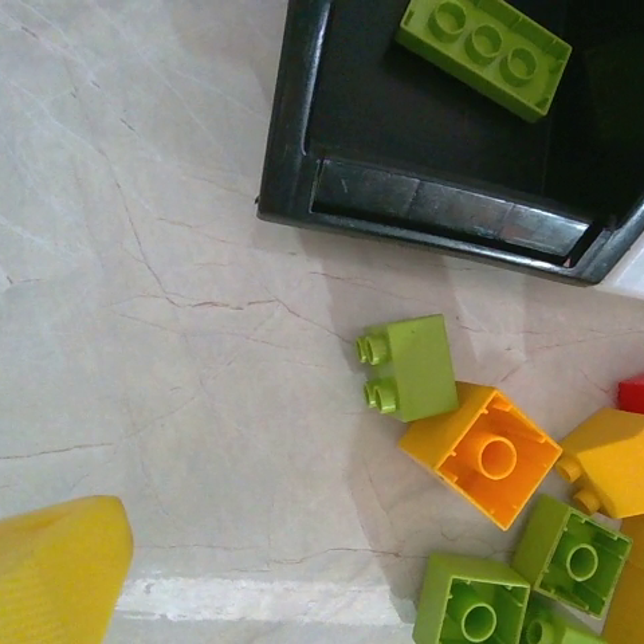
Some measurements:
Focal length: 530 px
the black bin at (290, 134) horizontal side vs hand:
left
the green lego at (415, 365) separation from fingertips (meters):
0.077
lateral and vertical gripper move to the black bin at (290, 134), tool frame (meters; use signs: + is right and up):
(-0.026, 0.056)
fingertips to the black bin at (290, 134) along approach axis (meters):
0.078
